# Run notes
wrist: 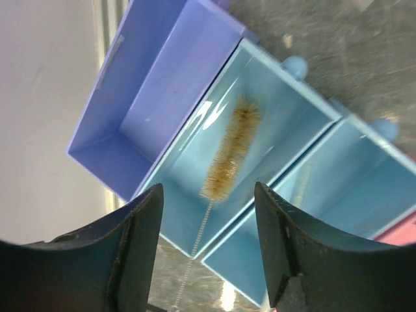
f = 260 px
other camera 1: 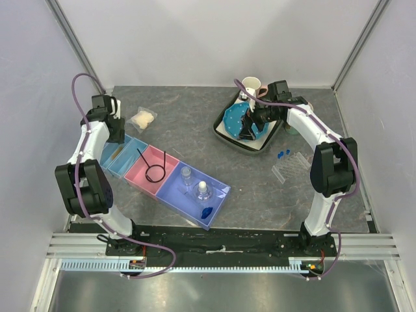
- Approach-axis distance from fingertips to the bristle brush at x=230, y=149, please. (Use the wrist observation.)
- Approximately 2.6in
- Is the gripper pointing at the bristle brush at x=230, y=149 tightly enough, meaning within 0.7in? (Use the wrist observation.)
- Nope
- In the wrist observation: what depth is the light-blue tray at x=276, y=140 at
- Approximately 9.3in
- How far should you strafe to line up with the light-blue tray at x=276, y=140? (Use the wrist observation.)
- 2.4in right
